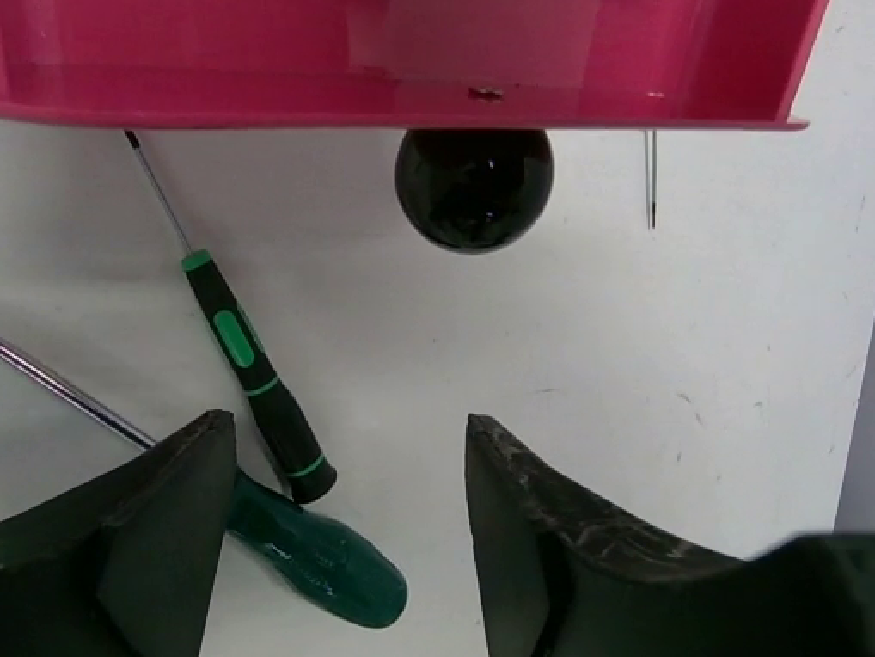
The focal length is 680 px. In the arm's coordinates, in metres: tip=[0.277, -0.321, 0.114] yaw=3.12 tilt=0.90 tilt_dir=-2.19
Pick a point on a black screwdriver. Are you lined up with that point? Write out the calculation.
Black screwdriver: pixel (248, 370)
Going straight down, the gripper lands at: (192, 358)
Error right in the picture ≈ 0.016 m
Error up in the picture ≈ -0.005 m
Picture right, in the arm's axes = (cos(yaw), sin(yaw)) = (cos(3.12), sin(3.12)) = (-1.000, 0.022)
Picture up, in the arm's axes = (-sin(yaw), cos(yaw)) = (-0.022, -1.000)
Move = error right × picture right + error up × picture up = 0.016 × (-1.000, 0.022) + (-0.005) × (-0.022, -1.000) = (-0.016, 0.005) m
New position = tip + move = (0.277, -0.321) + (-0.016, 0.005) = (0.261, -0.316) m
Distance to move = √((-0.016)² + 0.005²) = 0.017 m
Lined up (within 0.02 m)? 0.017 < 0.02, so yes
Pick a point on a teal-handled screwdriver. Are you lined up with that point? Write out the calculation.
Teal-handled screwdriver: pixel (325, 554)
Going straight down, the gripper lands at: (192, 358)
Error right in the picture ≈ 0.040 m
Error up in the picture ≈ -0.074 m
Picture right, in the arm's axes = (cos(yaw), sin(yaw)) = (cos(3.12), sin(3.12)) = (-1.000, 0.022)
Picture up, in the arm's axes = (-sin(yaw), cos(yaw)) = (-0.022, -1.000)
Move = error right × picture right + error up × picture up = 0.040 × (-1.000, 0.022) + (-0.074) × (-0.022, -1.000) = (-0.038, 0.075) m
New position = tip + move = (0.277, -0.321) + (-0.038, 0.075) = (0.239, -0.246) m
Distance to move = √((-0.038)² + 0.075²) = 0.084 m
Lined up (within 0.02 m)? 0.084 ≥ 0.02, so no
